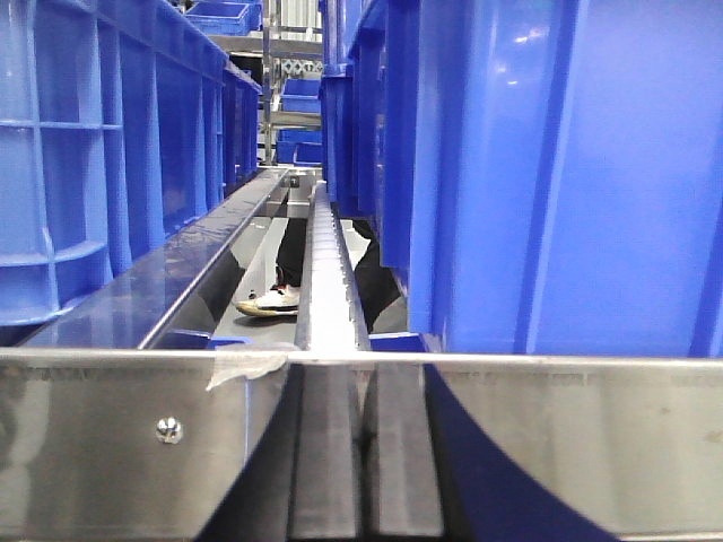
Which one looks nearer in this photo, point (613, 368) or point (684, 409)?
point (613, 368)

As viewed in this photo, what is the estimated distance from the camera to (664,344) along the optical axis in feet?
0.70

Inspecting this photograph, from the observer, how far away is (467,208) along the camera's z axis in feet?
0.66

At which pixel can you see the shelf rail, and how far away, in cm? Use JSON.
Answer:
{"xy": [565, 442], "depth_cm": 19.4}

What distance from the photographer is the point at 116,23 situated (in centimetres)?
27.1

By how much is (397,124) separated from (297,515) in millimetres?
253

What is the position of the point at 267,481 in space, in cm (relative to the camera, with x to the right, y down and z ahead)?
(-1.2, 2.9, 7.5)

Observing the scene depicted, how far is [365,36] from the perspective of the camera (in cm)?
38.8

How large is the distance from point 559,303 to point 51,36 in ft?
0.72

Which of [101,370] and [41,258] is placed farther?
[41,258]

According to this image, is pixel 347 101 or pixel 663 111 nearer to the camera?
pixel 663 111

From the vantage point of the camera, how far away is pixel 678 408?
200 mm

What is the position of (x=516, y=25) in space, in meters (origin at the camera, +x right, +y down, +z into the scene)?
(0.050, -0.074, 0.182)

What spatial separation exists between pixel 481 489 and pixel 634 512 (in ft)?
0.51

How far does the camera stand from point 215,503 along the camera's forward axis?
182 mm

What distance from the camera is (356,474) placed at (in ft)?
0.26

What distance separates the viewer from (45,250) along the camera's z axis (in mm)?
236

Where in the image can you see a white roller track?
(329, 283)
